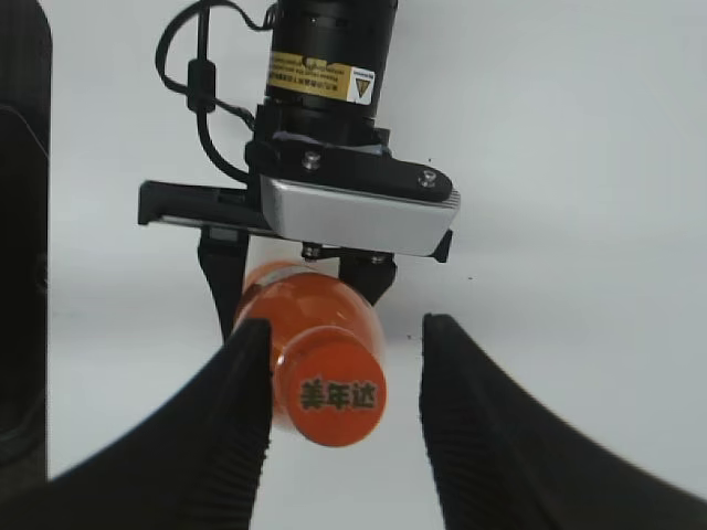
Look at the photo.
**What is the depth value of the cap @ (x=328, y=399)?
[a] 500 millimetres [b] 282 millimetres [c] 887 millimetres [d] 159 millimetres**
d

**Estimate how far from the lens point (x=66, y=330) is.
[a] 352 millimetres [b] 228 millimetres**
a

**Need the farther of point (x=80, y=400) and point (x=320, y=198) from the camera.
[a] point (x=80, y=400) [b] point (x=320, y=198)**
a

